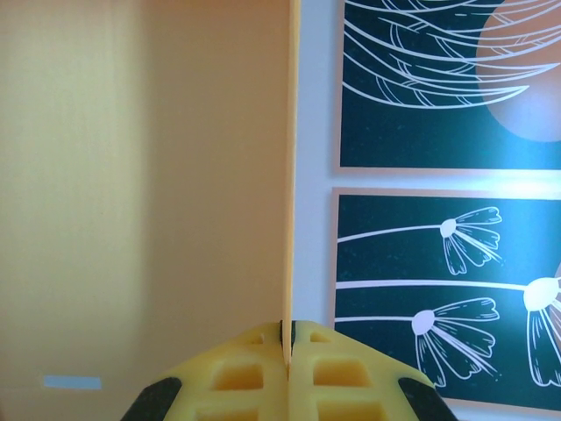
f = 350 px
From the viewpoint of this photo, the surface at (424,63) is 20.5 in away.
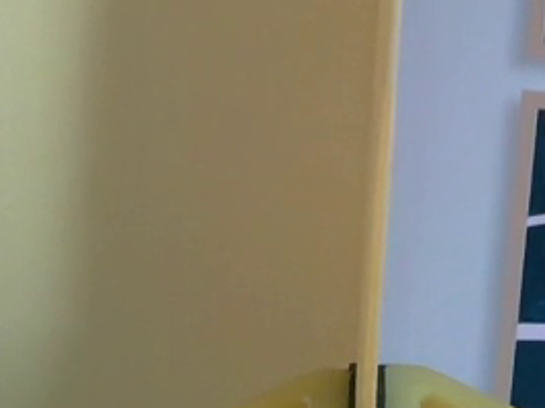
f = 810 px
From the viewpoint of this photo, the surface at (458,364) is 20.9 in away.
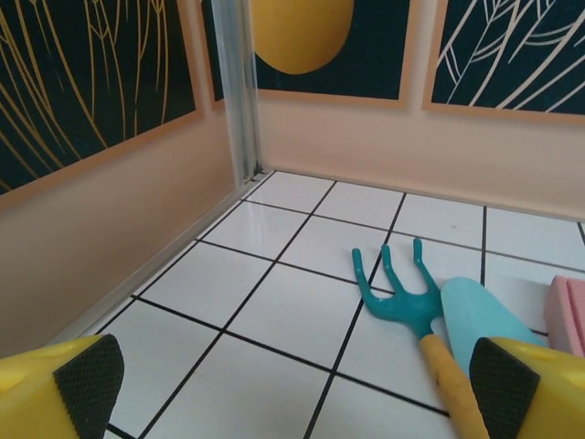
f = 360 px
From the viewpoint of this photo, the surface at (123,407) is 10.0 in away.
